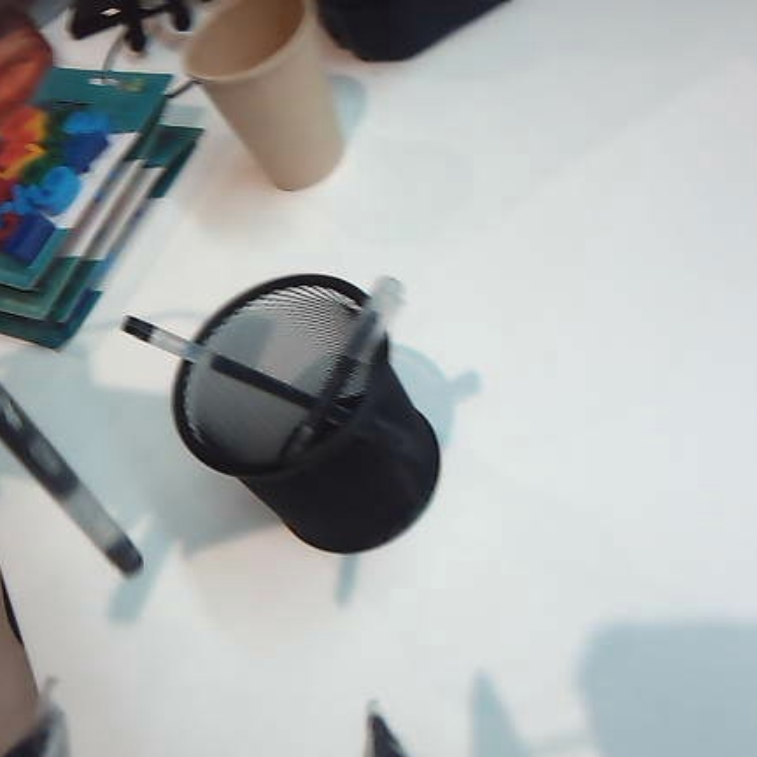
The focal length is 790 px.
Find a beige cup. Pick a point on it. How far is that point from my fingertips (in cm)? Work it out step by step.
Where the fingertips would meet: at (212, 728), depth ≈ 9.6 cm
Beige cup: at (274, 65), depth ≈ 41.2 cm
Ahead = object depth - fingertip depth = 41.2 - 9.6 = 31.6 cm
Right of the fingertips ≈ 0.2 cm
Down from the fingertips ≈ -21.9 cm
Straight-line distance = sqrt(ahead^2 + right^2 + down^2) = sqrt(31.6^2 + 0.2^2 + (-21.9)^2) = 38.4 cm
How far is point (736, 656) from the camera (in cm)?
28.6
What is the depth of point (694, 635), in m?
0.294
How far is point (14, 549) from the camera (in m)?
0.443
